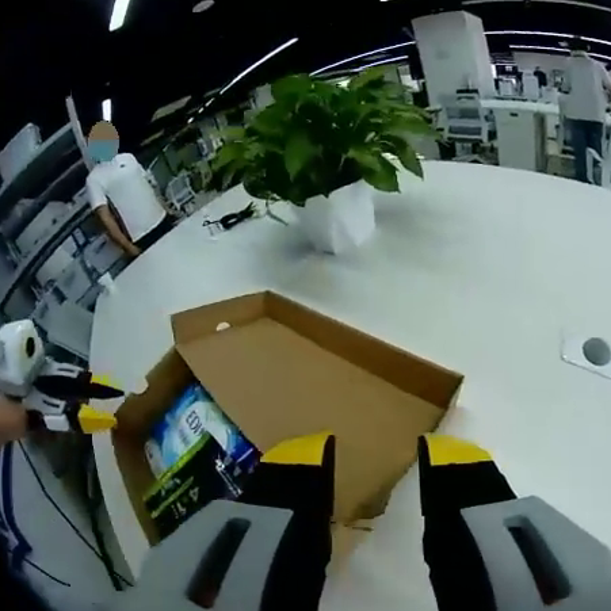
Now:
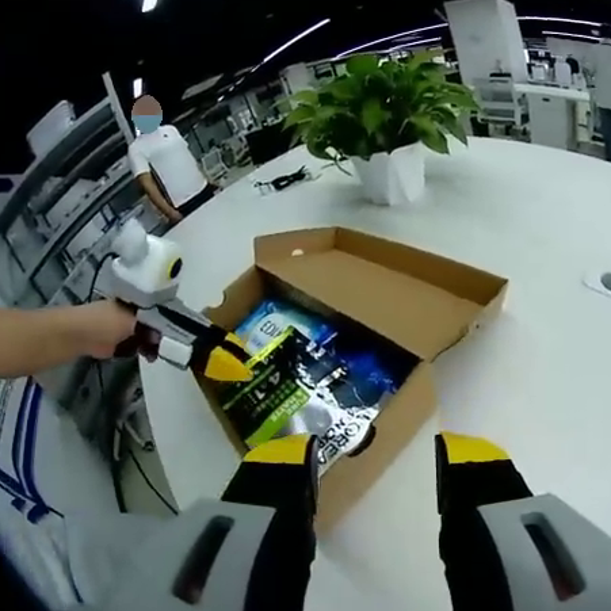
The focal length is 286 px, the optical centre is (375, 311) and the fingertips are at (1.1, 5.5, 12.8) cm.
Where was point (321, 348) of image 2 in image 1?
[237, 467]
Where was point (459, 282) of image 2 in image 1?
[407, 376]
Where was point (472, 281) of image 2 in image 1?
[422, 376]
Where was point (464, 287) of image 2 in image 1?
[412, 382]
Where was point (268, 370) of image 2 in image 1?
[188, 482]
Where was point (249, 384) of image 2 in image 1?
[173, 493]
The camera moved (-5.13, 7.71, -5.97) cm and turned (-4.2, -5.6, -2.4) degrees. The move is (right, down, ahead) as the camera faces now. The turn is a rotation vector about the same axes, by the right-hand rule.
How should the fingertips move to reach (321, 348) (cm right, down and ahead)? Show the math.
Same point in image 1: (237, 467)
Lens distortion: too large to triangulate
Depth by eye ≈ 28.0 cm
Right of the camera = (x − centre x) × depth ÷ focal length = (321 − 375) × 28.0 ÷ 286 = -5.3 cm
Down from the camera = (y − centre y) × depth ÷ focal length = (348 − 311) × 28.0 ÷ 286 = 3.6 cm
From the fingertips = (right, down, depth) − fingertips = (-5.3, 3.6, 28.0) − (1.1, 5.5, 12.8) = (-6.4, -1.9, 15.2) cm
Between the fingers? no
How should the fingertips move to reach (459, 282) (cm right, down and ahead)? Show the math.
Same point in image 1: (407, 376)
Lens distortion: small
Corrected for the turn = (407, 376) rotated by (4.2, 5.6, 2.4) degrees = (433, 357)
Shift in y = 357 − 282 = 75 px
Pixels from centre = 357 − 311 = 46 px
Depth = (focal length × move down − pixels from centre × move ahead) ÷ shift = (286 × 7.71 − 46 × (-5.97)) ÷ 75 = (2205.06 − (-274.62)) ÷ 75 = 2479.68 ÷ 75 = 33.1 cm
Right of the camera ≈ 10.1 cm
Down from the camera ≈ -3.5 cm
From the fingertips = (right, down, depth) − fingertips = (10.1, -3.5, 33.1) − (1.1, 5.5, 12.8) = (9.0, -9.0, 20.3) cm
Between the fingers? no
